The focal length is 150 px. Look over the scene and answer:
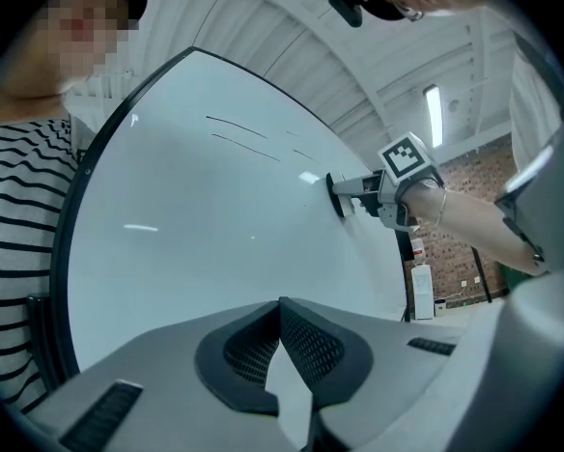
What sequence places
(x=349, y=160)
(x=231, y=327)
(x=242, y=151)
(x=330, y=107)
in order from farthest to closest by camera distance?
(x=330, y=107) > (x=349, y=160) > (x=242, y=151) > (x=231, y=327)

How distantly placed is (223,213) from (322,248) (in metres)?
0.16

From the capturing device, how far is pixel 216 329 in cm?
6.0

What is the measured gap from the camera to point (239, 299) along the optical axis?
12.5cm

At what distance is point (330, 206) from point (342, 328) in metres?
0.26

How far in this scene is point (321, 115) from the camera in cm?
147.4

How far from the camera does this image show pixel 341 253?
0.882 ft

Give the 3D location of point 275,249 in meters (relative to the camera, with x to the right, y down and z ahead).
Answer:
(-0.007, 0.028, 0.172)

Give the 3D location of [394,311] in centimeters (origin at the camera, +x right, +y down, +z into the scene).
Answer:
(44.4, 32.9, 43.9)

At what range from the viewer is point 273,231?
179 mm

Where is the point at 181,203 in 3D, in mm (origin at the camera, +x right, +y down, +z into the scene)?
(-93, -22, 118)

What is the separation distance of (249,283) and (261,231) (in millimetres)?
60

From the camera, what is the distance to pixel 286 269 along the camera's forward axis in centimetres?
17.2

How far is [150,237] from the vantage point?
0.09 metres

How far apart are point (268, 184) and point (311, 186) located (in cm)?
10.5

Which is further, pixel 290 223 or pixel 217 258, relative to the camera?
pixel 290 223

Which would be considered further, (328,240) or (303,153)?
(303,153)

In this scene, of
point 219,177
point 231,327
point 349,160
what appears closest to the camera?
point 231,327

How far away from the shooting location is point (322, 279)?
21.0cm

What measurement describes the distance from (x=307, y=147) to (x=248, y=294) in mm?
331

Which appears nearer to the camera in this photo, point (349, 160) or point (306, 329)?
point (306, 329)

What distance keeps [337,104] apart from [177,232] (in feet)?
6.52

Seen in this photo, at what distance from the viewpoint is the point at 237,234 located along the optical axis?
14.6 centimetres
